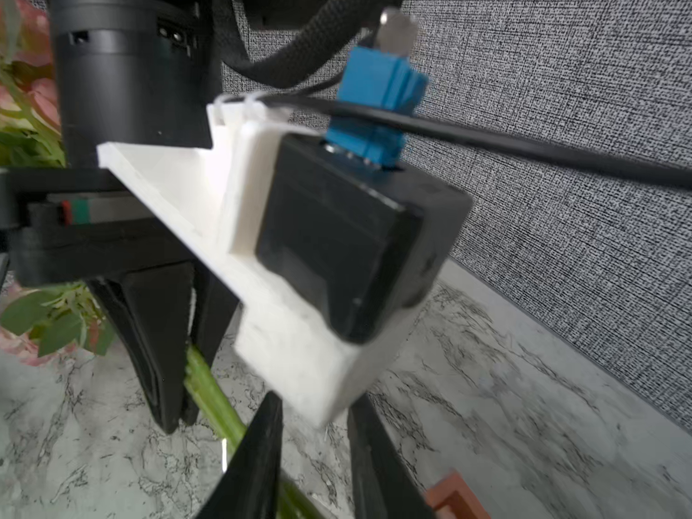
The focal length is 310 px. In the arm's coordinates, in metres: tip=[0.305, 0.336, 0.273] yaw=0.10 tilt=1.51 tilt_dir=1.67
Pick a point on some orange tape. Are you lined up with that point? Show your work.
Orange tape: pixel (457, 500)
Spot straight below the gripper: (319, 410)
Offset right in the image ~ 0.128 m
Offset up in the image ~ 0.064 m, ignoring height (the point only appears below the landing spot because of the viewpoint)
Image right, in the arm's axes = (cos(yaw), sin(yaw)) = (cos(0.10), sin(0.10)) = (0.995, 0.100)
Image up, in the arm's axes = (-sin(yaw), cos(yaw)) = (-0.100, 0.995)
Move = offset right * image right + offset up * image up = 0.128 * (0.995, 0.100) + 0.064 * (-0.100, 0.995) = (0.121, 0.076) m
Goal = tip + move = (0.305, 0.336) + (0.121, 0.076) = (0.426, 0.412) m
Distance to move = sqrt(0.121**2 + 0.076**2) = 0.143 m
Lined up (within 0.02 m)? 0.143 >= 0.02, so no
